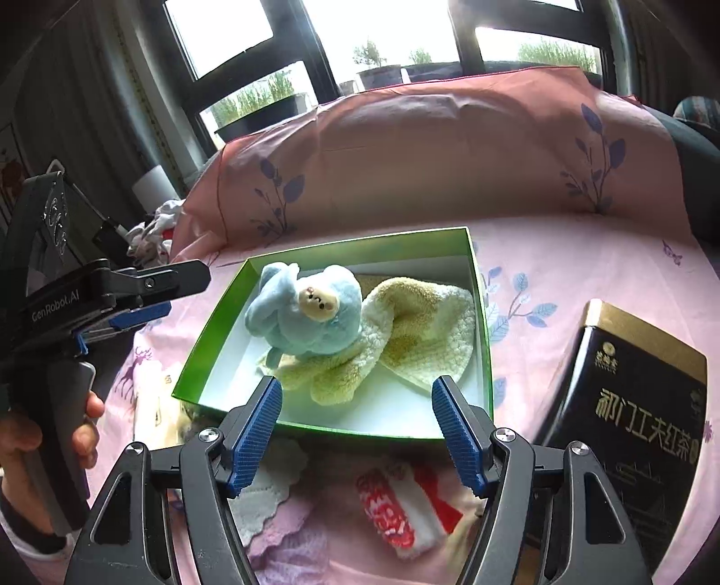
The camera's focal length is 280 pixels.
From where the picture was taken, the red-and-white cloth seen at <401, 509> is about 0.136 meters away.
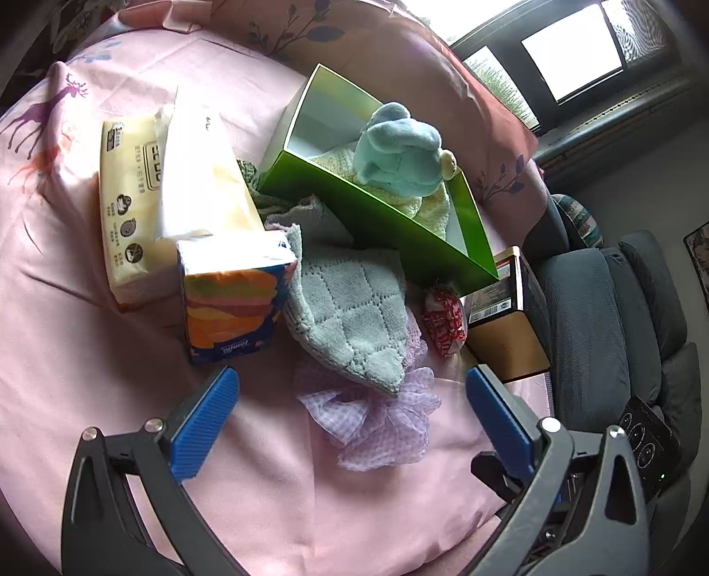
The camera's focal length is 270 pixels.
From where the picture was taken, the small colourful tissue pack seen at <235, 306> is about 0.111 meters away.
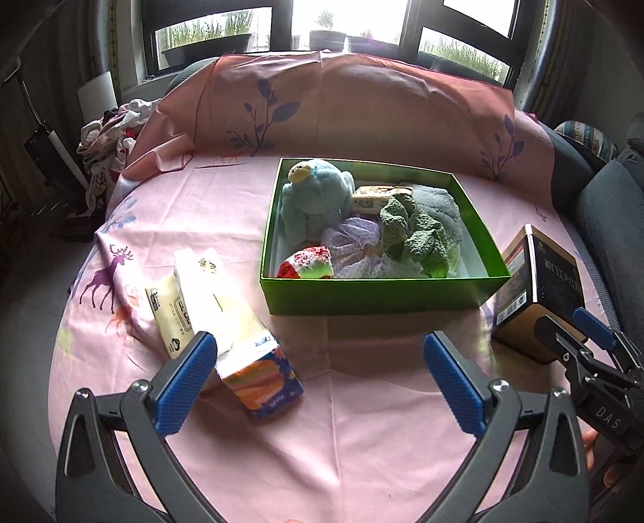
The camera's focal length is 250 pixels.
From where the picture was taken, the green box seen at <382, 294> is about 0.227 meters away.
